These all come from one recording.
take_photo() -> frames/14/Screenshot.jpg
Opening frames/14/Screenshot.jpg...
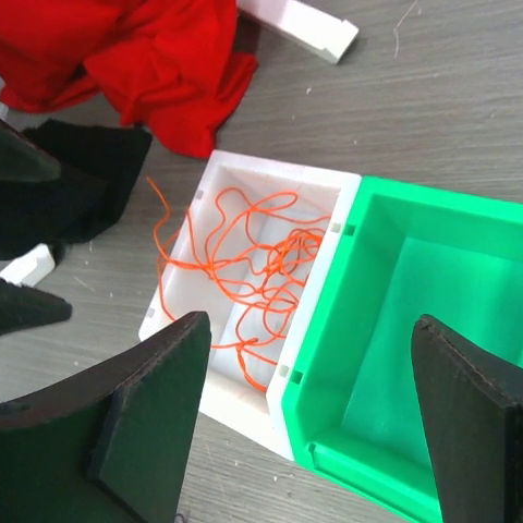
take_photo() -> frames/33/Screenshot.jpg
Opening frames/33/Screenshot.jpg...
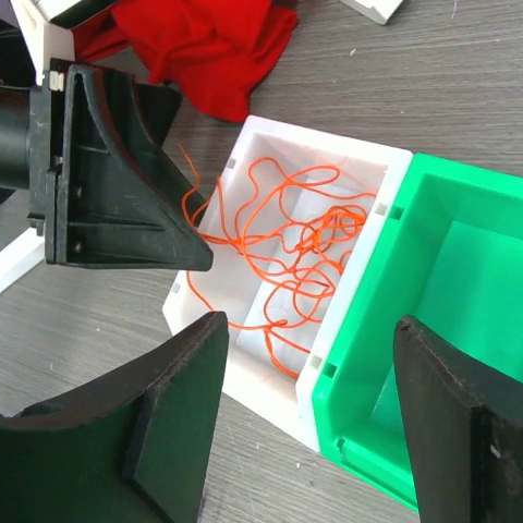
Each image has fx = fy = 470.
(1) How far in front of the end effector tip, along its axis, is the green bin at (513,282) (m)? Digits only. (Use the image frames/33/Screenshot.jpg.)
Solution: 0.094
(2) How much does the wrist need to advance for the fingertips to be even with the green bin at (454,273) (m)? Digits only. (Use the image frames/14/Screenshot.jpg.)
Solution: 0.120
